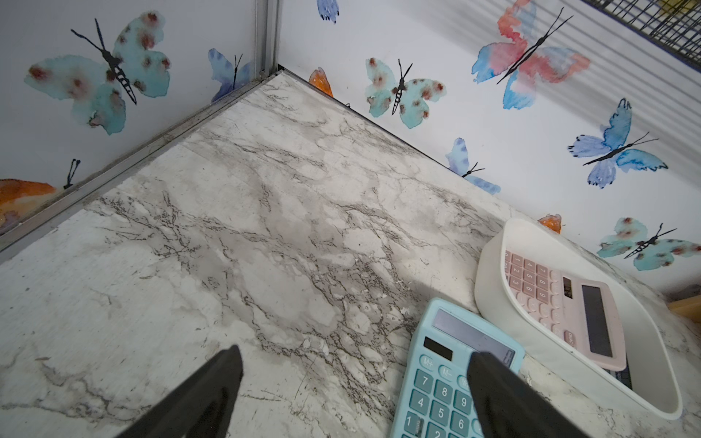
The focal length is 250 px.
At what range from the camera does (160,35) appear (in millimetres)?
308

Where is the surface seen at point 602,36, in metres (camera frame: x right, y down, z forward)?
(0.338, -0.238, 0.334)

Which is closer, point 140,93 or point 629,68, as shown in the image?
point 140,93

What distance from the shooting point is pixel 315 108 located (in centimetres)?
44.7

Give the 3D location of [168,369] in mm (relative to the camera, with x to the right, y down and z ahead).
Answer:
(-150, 111, 198)

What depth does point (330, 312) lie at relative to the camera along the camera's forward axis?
26.4 centimetres

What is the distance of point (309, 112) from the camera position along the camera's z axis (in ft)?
1.424

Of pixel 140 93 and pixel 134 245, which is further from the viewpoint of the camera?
pixel 140 93

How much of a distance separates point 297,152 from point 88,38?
0.763 ft

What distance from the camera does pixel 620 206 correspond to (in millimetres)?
453

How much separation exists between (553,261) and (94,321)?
21.78 inches

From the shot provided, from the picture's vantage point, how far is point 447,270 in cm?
35.1

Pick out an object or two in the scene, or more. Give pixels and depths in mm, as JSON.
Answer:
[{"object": "light blue calculator", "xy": [440, 394], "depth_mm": 235}, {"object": "white storage box", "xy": [493, 296], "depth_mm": 294}]

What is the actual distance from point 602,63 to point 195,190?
0.571 meters

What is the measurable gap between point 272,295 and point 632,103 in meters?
0.564

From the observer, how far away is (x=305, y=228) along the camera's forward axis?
1.013 feet

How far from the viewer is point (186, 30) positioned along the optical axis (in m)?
0.335
